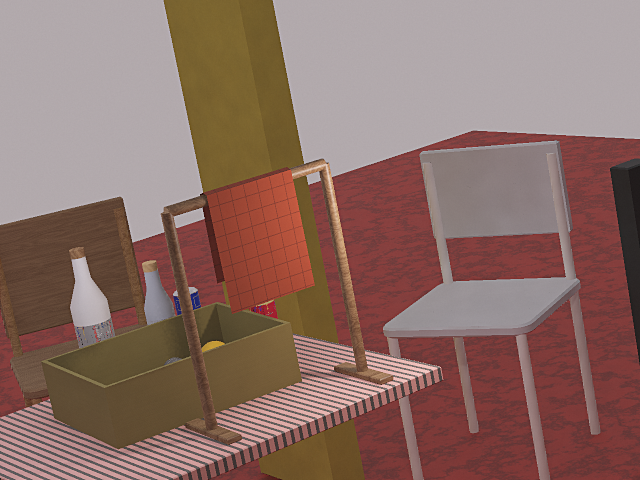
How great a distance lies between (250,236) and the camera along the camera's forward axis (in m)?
3.195

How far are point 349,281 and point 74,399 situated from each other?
0.569 metres

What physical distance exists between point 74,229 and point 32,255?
5.65 inches

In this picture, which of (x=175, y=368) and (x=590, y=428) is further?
(x=590, y=428)

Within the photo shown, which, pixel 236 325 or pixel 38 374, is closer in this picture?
pixel 236 325

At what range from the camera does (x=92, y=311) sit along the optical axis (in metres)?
3.525

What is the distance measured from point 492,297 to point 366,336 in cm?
152.4

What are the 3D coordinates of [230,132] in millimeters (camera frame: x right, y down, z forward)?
(-242, -291, 4779)

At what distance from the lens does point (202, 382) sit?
125.08 inches

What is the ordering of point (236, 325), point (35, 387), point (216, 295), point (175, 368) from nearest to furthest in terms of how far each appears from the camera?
point (175, 368)
point (236, 325)
point (35, 387)
point (216, 295)

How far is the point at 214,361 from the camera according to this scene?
3.312m

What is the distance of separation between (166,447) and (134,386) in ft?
0.428

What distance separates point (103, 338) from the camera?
139.45 inches

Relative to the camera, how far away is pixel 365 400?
325.1 cm

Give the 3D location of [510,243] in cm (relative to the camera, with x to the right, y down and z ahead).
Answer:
(78.2, 1.4, 724.2)

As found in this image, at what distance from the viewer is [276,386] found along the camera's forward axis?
3.388m

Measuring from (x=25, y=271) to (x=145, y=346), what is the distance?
1686mm

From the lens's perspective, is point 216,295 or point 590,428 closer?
point 590,428

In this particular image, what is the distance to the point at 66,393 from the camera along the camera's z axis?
133.08 inches

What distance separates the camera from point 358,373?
3363 mm

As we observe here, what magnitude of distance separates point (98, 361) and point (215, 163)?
57.60 inches

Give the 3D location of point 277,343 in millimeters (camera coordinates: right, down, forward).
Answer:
(-81, 198, 3379)

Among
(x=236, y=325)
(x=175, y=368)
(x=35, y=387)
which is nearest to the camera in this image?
(x=175, y=368)
